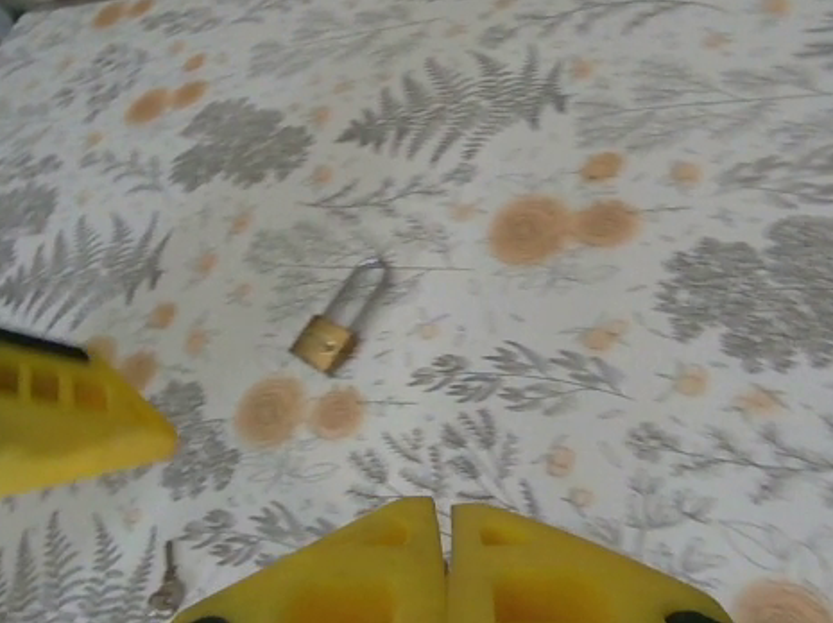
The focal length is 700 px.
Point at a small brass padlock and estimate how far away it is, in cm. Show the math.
Pixel: (330, 339)
Edge pixels: (310, 364), (385, 263)
Size in the image = sqrt((385 - 310)^2 + (364 - 263)^2) = 126 px
Actual size ≈ 7.2 cm
Depth = focal length * actual size / size in the image = 700 * 7.2 / 126 = 40.0 cm
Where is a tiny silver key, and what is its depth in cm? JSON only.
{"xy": [167, 598], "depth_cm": 34.4}
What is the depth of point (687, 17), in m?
0.432
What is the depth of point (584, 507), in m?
0.303
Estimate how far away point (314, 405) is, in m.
0.375
